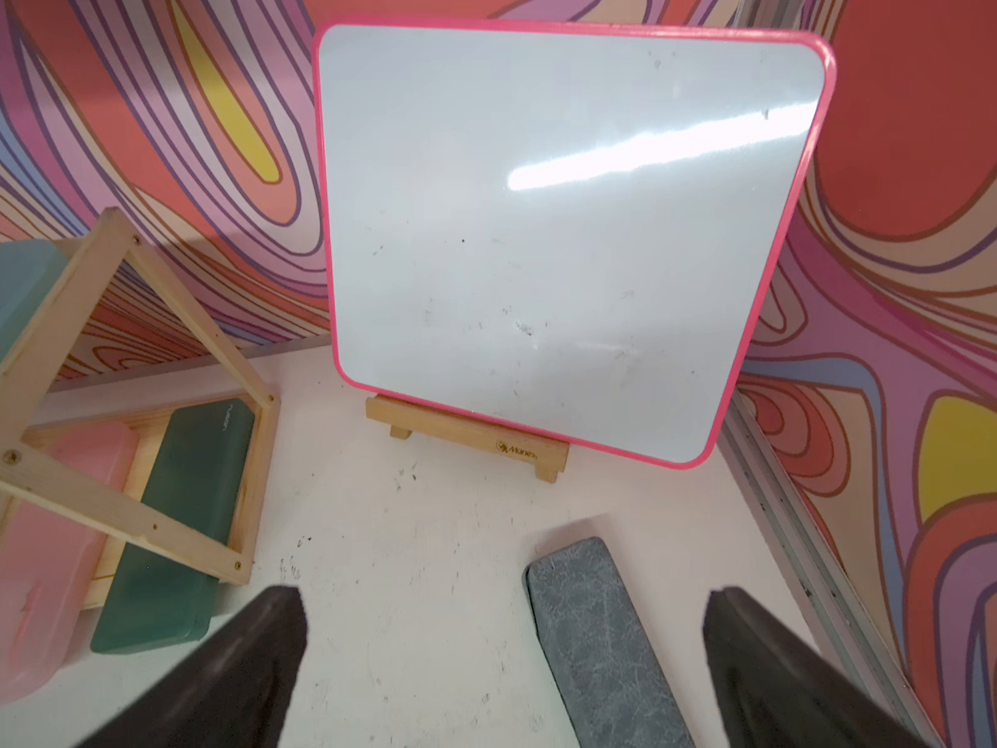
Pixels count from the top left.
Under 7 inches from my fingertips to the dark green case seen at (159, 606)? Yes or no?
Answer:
No.
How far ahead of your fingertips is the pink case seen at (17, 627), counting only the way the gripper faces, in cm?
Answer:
13.5 centimeters.
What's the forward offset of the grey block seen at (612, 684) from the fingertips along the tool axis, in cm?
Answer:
10.5 centimeters.
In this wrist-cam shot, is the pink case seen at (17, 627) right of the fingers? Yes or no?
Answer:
No.
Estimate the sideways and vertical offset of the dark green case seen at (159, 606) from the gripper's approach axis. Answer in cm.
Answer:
Left 26.4 centimeters, down 19.6 centimeters.
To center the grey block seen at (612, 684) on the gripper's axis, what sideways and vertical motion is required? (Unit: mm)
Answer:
Right 68 millimeters, down 215 millimeters.
